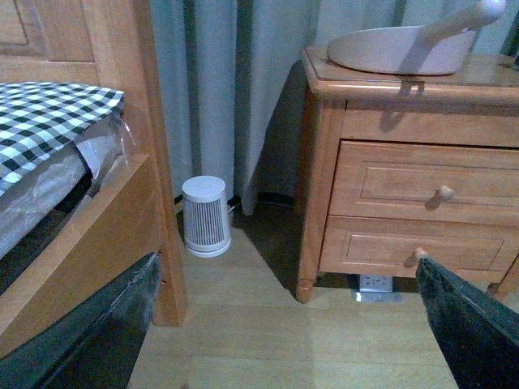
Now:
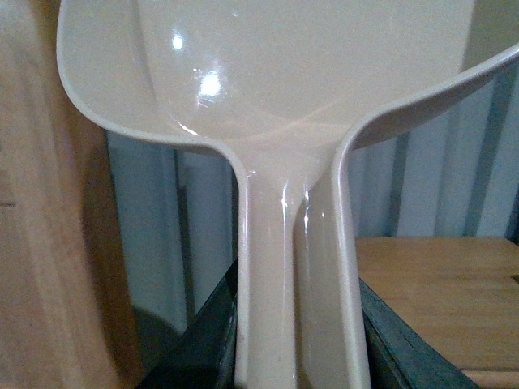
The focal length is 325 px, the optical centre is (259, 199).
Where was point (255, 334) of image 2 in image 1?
moved
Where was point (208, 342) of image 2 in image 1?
on the gripper
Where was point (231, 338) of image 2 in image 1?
on the gripper
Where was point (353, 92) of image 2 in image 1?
out of view
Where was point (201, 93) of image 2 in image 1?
out of view
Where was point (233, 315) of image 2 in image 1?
on the gripper
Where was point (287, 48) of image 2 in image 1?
out of view
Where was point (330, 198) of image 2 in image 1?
moved
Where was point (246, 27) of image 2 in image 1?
out of view
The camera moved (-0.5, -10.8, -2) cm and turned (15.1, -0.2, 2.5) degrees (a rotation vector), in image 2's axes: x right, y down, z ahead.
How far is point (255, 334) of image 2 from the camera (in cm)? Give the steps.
Match in image 1: it moved, so can't triangulate
Depth: about 7.5 cm
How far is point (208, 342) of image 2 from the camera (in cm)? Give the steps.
Match in image 1: it moves with the camera, so can't triangulate
Depth: about 6.6 cm
